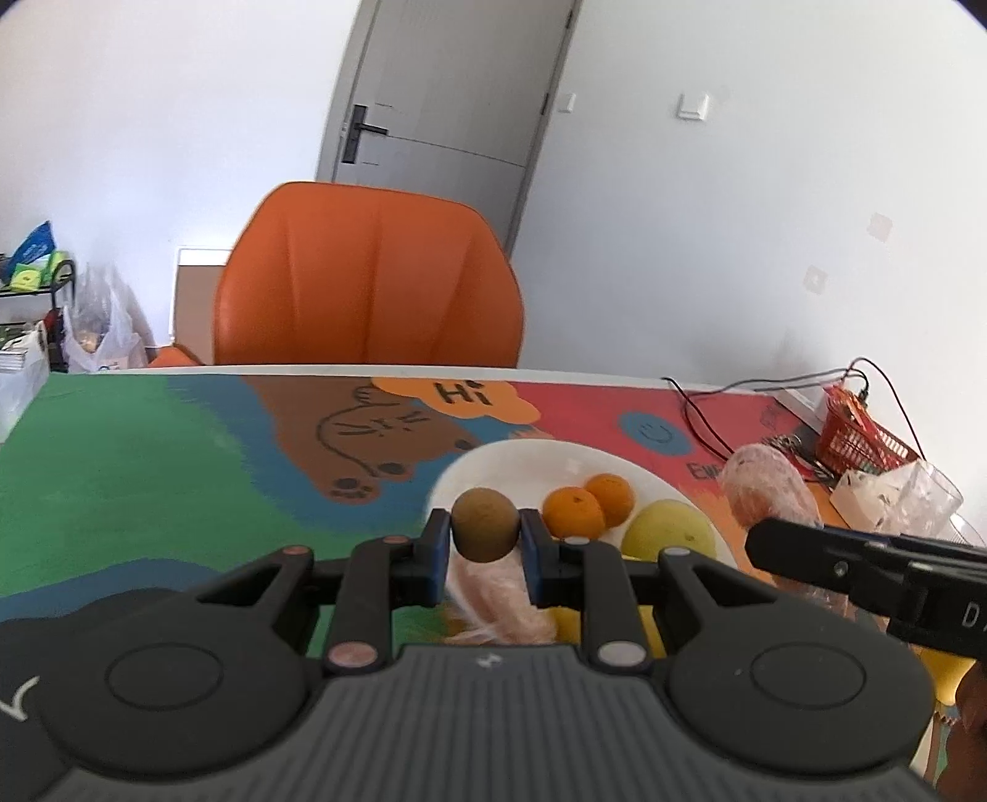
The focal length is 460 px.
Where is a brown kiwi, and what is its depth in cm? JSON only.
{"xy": [485, 525], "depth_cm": 13.4}
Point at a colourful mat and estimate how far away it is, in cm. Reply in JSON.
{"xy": [154, 463], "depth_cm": 25.8}
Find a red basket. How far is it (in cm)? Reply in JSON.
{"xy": [857, 432], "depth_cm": 49.7}
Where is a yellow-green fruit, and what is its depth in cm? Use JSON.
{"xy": [669, 530], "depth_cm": 24.2}
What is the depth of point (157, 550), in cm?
20.3
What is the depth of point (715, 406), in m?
0.622
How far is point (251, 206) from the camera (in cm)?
142.2
